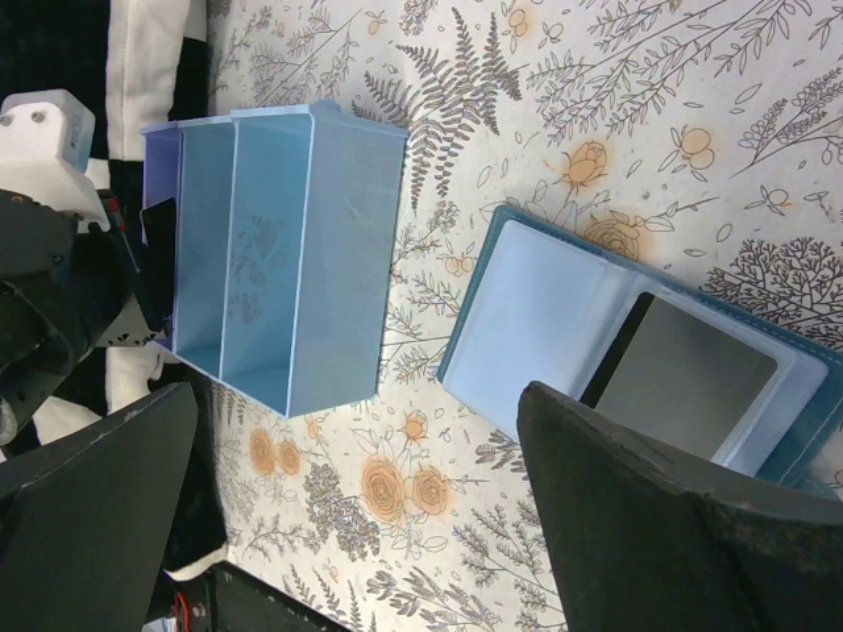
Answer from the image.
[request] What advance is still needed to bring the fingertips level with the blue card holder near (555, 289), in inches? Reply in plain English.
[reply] The gripper's remaining advance to be level with the blue card holder near (555, 289) is 3.7in.
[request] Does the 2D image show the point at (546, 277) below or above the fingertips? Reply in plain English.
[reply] In the 2D image, the point at (546, 277) is above the fingertips.
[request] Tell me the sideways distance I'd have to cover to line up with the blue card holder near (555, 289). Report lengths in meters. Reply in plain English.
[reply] The lateral offset of the blue card holder near (555, 289) from the gripper fingertips is 0.090m right.
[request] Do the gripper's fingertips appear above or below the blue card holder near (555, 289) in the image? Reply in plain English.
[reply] In the image, the gripper's fingertips are below the blue card holder near (555, 289).
